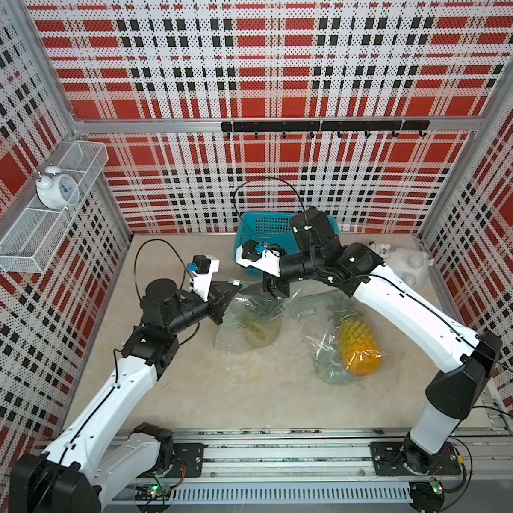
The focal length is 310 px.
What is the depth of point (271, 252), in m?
0.58
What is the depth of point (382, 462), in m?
0.72
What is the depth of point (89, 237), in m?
1.03
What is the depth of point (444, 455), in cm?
74.9
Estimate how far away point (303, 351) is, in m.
0.93
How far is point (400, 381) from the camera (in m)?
0.88
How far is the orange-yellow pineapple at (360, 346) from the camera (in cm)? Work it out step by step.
Endpoints: (350, 317), (370, 375)
Actual span ~ 16.2 cm
Apparent span = sqrt((370 - 350)**2 + (375 - 317)**2) = 61 px
Distance = focal length * actual span / apparent span = 310 * 16.2 / 61 = 82.3 cm
